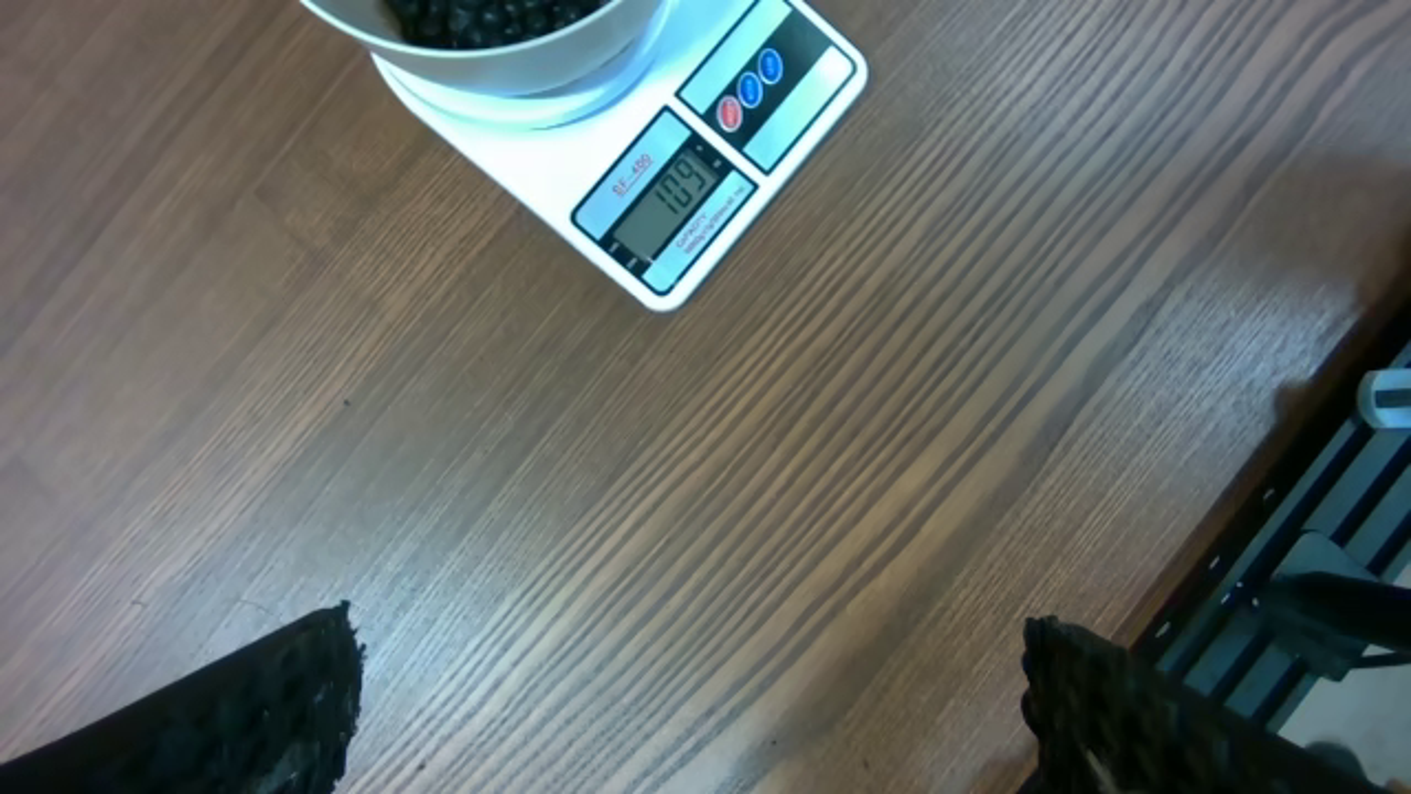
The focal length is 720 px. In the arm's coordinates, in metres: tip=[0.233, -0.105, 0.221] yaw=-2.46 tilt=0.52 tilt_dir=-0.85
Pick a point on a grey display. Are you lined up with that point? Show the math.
Grey display: pixel (669, 199)
Where the gripper would land: (718, 505)
Offset right in the picture ≈ -0.023 m
Offset up in the picture ≈ 0.136 m
Picture right, in the arm's axes = (cos(yaw), sin(yaw)) = (cos(-2.46), sin(-2.46)) = (-0.777, -0.630)
Picture up, in the arm's axes = (-sin(yaw), cos(yaw)) = (0.630, -0.777)
Move = offset right × picture right + offset up × picture up = -0.023 × (-0.777, -0.630) + 0.136 × (0.630, -0.777) = (0.104, -0.091) m
Target = tip + move = (0.233, -0.105) + (0.104, -0.091) = (0.337, -0.196) m
Length of the move = √(0.104² + (-0.091)²) = 0.138 m
Lined up (within 0.02 m)? 0.138 ≥ 0.02, so no
